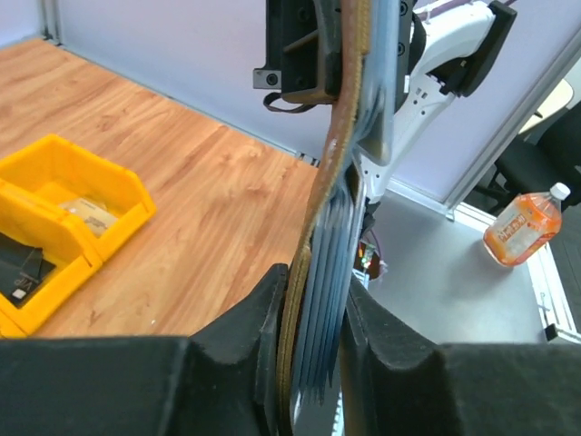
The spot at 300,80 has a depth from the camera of 18 cm.
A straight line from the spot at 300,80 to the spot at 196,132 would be 69 cm long.
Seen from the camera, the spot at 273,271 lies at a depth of 14 cm.
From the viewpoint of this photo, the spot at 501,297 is 77 cm away.
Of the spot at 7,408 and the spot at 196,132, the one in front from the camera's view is the spot at 7,408.
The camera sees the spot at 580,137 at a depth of 215 cm.
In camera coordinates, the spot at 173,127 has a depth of 82 cm.
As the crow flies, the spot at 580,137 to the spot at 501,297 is 197 cm.
